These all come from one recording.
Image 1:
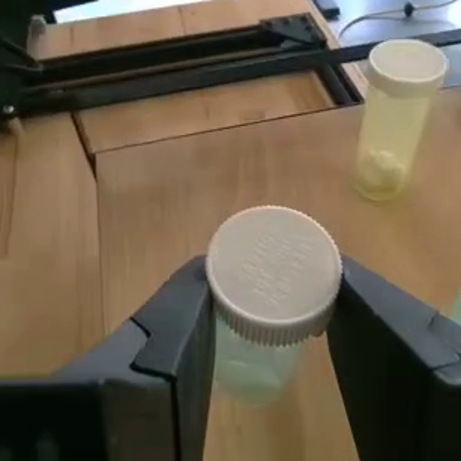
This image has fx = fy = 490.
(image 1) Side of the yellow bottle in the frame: right.
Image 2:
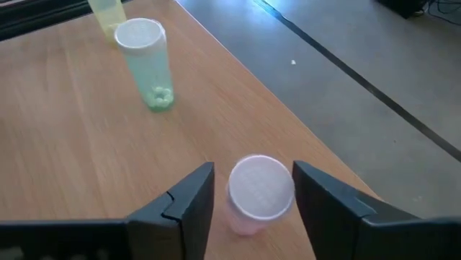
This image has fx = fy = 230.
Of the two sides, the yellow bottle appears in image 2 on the left.
